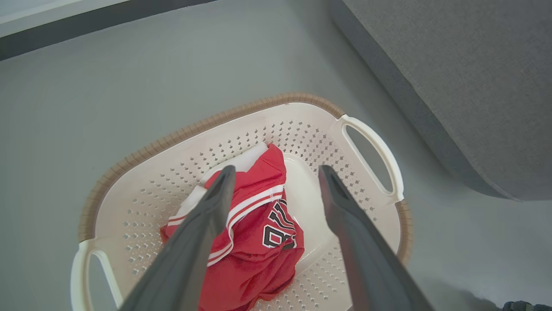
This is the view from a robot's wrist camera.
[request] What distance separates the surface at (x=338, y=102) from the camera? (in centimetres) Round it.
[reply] 43
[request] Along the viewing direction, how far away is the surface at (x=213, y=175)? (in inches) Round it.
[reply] 11
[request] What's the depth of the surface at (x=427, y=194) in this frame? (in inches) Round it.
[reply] 16
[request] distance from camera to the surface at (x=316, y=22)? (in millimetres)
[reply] 481
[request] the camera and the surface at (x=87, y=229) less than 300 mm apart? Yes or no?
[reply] yes
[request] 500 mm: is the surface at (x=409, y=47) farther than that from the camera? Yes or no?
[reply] no
